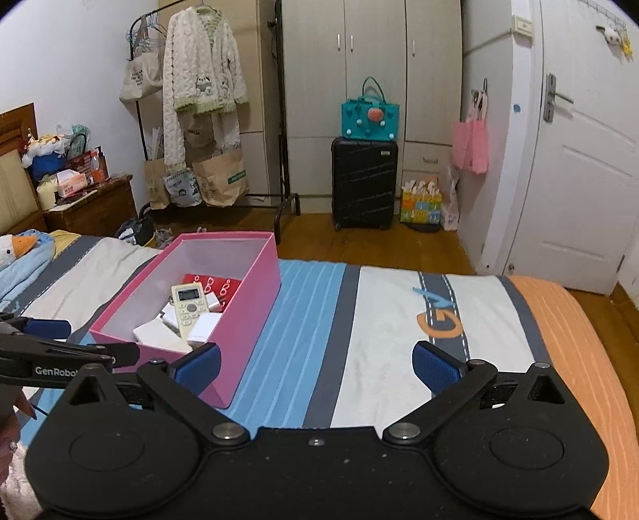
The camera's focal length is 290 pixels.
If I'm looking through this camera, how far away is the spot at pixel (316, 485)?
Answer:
Approximately 0.04 meters
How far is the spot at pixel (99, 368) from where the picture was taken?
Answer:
Approximately 0.07 meters
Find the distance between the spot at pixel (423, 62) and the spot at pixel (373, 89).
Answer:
Approximately 0.36 meters
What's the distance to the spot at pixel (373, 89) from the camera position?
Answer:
Approximately 1.40 meters
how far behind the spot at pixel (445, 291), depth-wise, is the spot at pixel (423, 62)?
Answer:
Approximately 0.76 meters
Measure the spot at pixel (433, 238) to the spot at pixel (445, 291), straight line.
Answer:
Approximately 1.24 meters
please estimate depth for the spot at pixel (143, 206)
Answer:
Approximately 1.72 meters
